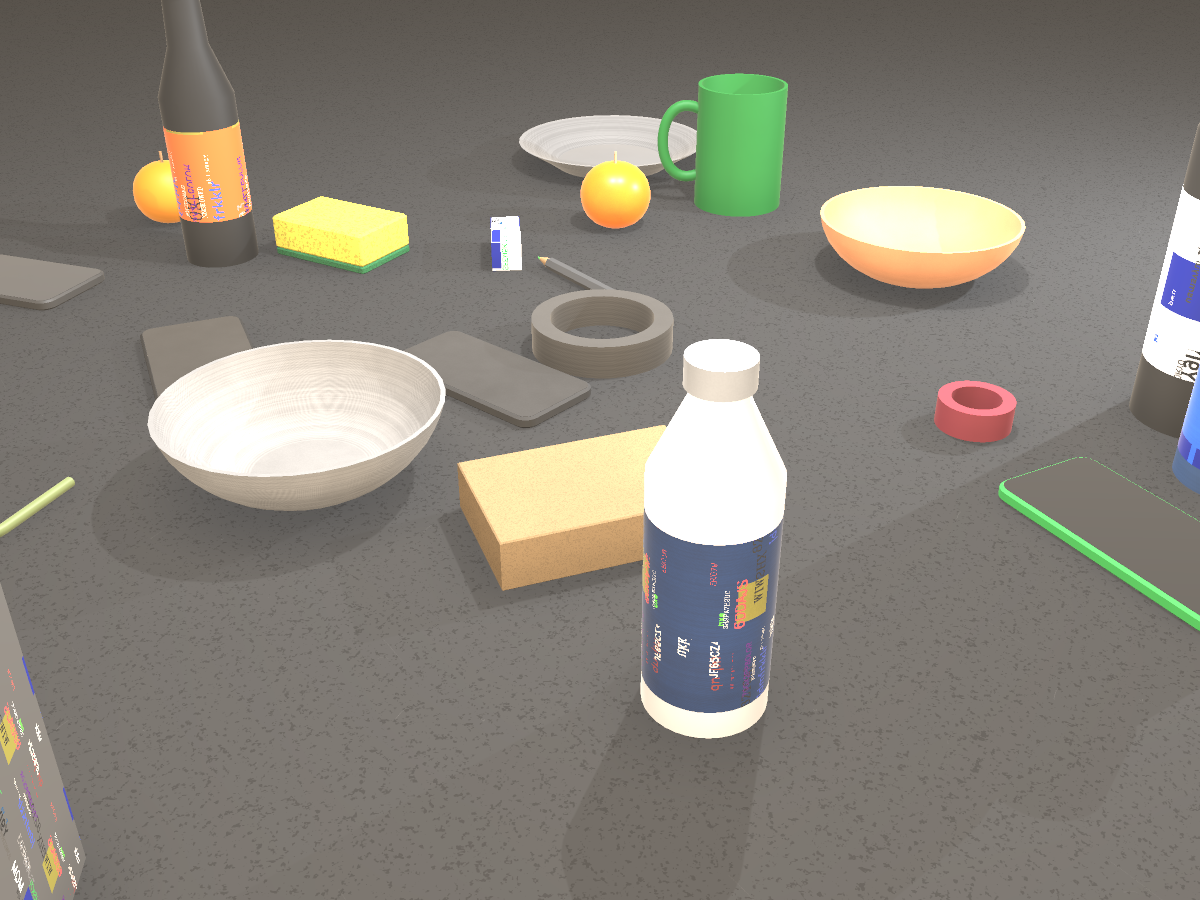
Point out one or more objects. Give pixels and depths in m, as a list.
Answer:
- bowl [298, 422]: 0.771 m
- pencil [572, 274]: 0.989 m

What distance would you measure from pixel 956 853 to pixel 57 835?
34.6cm

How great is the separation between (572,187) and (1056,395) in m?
0.563

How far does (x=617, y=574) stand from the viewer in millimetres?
644

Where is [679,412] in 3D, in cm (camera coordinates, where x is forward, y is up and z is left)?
(48.7, 1.5, -3.2)

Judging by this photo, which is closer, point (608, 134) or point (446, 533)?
point (446, 533)

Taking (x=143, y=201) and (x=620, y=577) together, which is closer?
(x=620, y=577)

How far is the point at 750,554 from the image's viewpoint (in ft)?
1.611

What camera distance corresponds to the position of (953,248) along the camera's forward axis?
3.398 feet

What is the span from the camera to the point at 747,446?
0.477 m

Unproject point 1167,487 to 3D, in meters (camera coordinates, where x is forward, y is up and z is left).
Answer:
(0.718, -0.022, -0.337)

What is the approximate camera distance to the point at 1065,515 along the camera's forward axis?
0.678 metres

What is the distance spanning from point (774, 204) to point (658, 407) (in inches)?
16.35

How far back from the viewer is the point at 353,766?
0.523 metres

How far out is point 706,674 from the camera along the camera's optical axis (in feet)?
1.703

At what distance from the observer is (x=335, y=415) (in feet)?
2.542

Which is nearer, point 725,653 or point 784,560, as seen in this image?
point 725,653

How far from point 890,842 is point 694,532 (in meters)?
0.148
